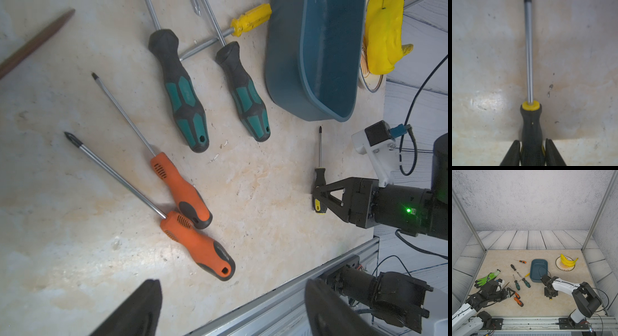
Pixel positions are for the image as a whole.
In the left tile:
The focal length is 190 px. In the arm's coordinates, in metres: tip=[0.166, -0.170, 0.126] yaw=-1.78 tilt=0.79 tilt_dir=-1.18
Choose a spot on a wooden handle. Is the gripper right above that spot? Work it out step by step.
Wooden handle: at (10, 60)
Where the gripper would land: (152, 227)
Error right in the picture ≈ -0.086 m
Error up in the picture ≈ 0.119 m
Picture right, in the arm's axes = (cos(yaw), sin(yaw)) = (cos(-1.78), sin(-1.78)) = (-0.208, -0.978)
Picture up, in the arm's axes = (-sin(yaw), cos(yaw)) = (0.978, -0.208)
Move = error right · picture right + error up · picture up = -0.086 · (-0.208, -0.978) + 0.119 · (0.978, -0.208) = (0.134, 0.059) m
Goal = tip + move = (0.166, -0.170) + (0.134, 0.059) = (0.300, -0.111) m
Length of the move = √(0.134² + 0.059²) = 0.146 m
Lined up (within 0.02 m)? 0.146 ≥ 0.02, so no
